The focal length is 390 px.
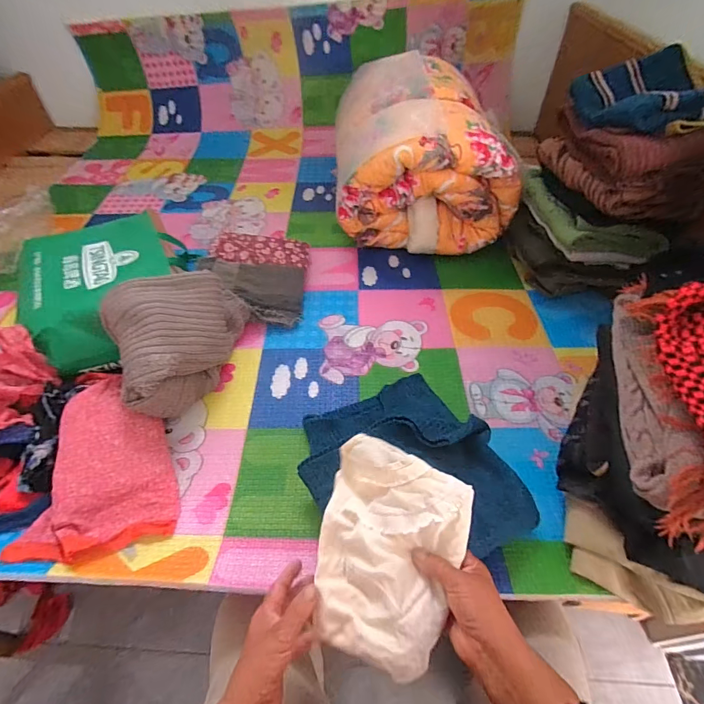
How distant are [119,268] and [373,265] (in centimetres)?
58.5

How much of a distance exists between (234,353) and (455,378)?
45.5 centimetres

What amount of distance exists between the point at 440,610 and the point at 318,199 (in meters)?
1.169

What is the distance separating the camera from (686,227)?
73.0cm

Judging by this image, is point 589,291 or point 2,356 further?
point 589,291

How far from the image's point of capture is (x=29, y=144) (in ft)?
5.510

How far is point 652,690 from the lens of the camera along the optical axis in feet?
2.793

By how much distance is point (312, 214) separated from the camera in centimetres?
122.8

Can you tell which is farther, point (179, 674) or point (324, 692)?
point (179, 674)

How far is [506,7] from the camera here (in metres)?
1.331

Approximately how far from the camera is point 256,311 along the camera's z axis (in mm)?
854

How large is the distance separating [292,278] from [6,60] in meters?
1.648

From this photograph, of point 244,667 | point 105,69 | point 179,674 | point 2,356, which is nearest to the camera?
point 244,667

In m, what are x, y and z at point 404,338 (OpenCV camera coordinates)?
(0.112, -0.028, 0.841)

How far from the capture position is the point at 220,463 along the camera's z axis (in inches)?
26.07

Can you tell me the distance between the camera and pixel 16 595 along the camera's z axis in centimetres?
101.3

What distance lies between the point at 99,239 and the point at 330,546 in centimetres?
92.1

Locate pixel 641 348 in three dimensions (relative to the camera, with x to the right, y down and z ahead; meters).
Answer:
(0.393, -0.005, 0.535)

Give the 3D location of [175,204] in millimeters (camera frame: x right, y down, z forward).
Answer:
(-561, -471, 1256)

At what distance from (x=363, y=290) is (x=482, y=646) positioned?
0.722 meters

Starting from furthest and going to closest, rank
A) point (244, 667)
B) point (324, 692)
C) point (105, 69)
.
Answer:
point (105, 69), point (324, 692), point (244, 667)

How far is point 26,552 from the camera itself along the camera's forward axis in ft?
1.718

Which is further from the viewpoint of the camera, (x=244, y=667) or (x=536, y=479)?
(x=536, y=479)
